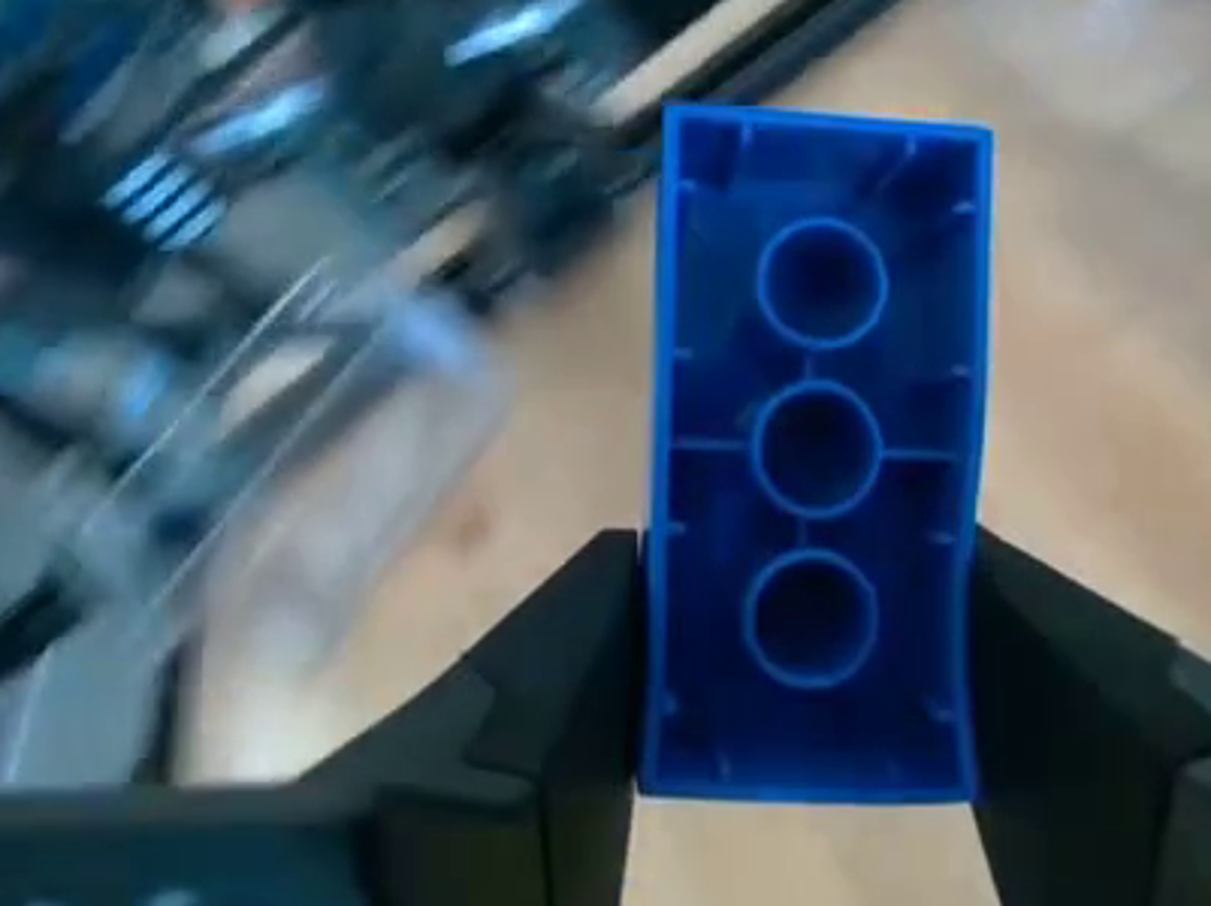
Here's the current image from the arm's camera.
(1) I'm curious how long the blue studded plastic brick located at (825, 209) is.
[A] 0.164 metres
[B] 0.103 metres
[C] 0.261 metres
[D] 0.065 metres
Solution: [D]
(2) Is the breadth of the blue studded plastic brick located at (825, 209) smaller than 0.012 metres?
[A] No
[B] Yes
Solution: [A]
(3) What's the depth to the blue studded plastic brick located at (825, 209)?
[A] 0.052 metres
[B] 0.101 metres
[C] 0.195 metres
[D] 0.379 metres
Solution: [B]
